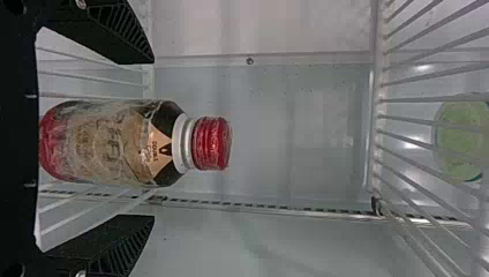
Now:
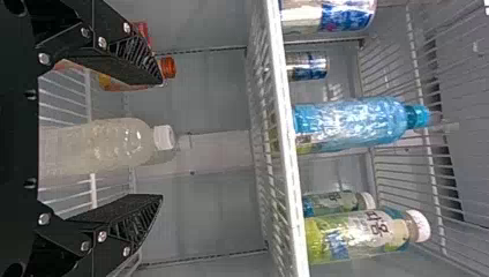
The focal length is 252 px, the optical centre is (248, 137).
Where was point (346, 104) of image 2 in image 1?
out of view
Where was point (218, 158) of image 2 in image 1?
[301, 33]
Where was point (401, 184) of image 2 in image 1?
out of view
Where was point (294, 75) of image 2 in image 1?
out of view
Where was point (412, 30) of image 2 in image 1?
out of view
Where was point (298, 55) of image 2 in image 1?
out of view
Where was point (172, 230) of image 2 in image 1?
hidden
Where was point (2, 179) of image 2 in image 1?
on the gripper
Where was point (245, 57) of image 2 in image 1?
out of view
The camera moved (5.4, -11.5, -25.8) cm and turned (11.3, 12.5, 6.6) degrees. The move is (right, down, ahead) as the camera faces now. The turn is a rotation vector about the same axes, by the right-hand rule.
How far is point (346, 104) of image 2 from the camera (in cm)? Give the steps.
In image 1: out of view, so can't triangulate
Depth ≈ 30.9 cm
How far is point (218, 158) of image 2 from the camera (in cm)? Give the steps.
In image 1: (301, 33)
Lens distortion: small
With the camera's turn undone = (301, 33) rotated by (-11.3, -12.5, -6.6) degrees = (235, 87)
Parallax in y = 87 - 158 = -71 px
Pixels from centre = 87 - 137 = -50 px
Depth = (focal length × move down - pixels from centre × move ahead) / parallax = (252 × (-11.5) - (-50) × (-25.8)) / (-71) = (-2898 - 1290) / (-71) = -4188 / (-71) = 59.0 cm
